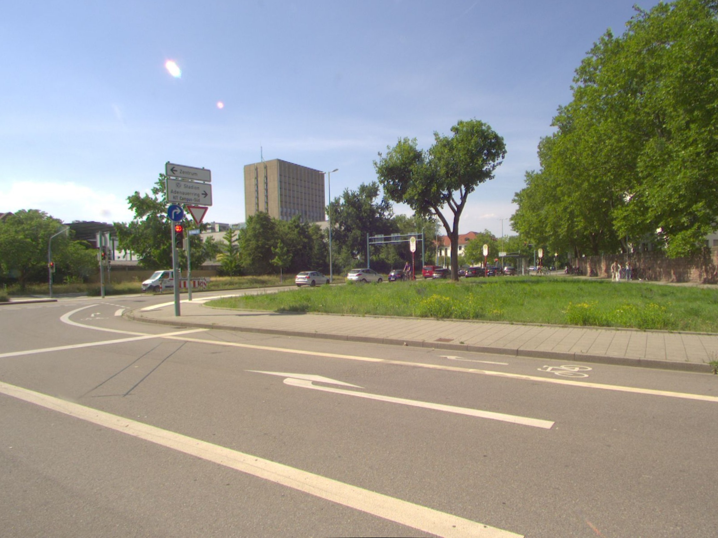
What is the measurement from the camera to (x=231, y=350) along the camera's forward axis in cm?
924

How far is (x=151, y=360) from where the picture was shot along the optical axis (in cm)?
824

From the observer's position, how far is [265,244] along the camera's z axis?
7252 cm

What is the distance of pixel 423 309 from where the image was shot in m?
12.9

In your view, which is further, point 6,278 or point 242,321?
point 6,278

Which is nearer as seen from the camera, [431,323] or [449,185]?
[431,323]

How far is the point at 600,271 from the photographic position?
46.3 meters

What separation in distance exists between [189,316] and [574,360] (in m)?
12.5

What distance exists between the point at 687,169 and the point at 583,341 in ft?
66.4

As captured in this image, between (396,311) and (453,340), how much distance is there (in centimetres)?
416

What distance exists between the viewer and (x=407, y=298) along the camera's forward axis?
52.8ft

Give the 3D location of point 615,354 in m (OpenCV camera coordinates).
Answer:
(4.50, 1.45, 7.51)

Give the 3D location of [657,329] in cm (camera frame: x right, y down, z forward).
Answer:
(659, 129, 943)

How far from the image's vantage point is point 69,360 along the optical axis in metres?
8.49

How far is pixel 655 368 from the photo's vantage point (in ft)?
22.8

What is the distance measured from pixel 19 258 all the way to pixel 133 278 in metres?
23.2

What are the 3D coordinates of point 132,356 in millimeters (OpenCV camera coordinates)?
(-4400, 1646, 8744)

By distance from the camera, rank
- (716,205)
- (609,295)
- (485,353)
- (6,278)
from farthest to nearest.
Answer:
(6,278) → (716,205) → (609,295) → (485,353)

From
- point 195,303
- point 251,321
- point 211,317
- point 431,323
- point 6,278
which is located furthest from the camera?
point 6,278

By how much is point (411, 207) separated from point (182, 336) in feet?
70.8

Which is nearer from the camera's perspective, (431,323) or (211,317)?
(431,323)

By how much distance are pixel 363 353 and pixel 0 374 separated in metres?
6.00

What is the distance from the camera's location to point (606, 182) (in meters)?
32.2
